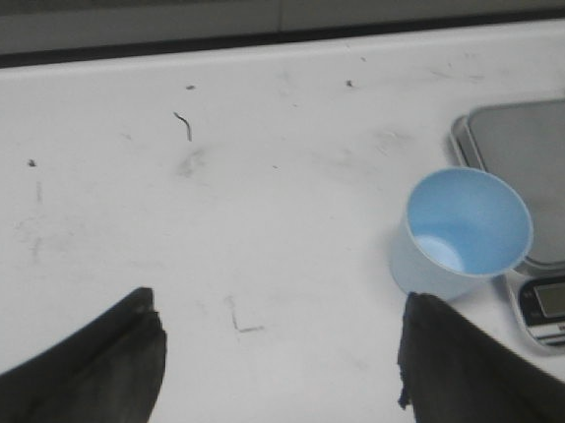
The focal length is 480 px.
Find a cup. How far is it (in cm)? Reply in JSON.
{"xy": [464, 231], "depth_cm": 35.6}
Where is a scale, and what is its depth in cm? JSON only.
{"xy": [542, 147], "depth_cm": 37.1}
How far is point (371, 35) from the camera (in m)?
0.480
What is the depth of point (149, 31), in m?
0.441
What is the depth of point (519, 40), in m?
0.485
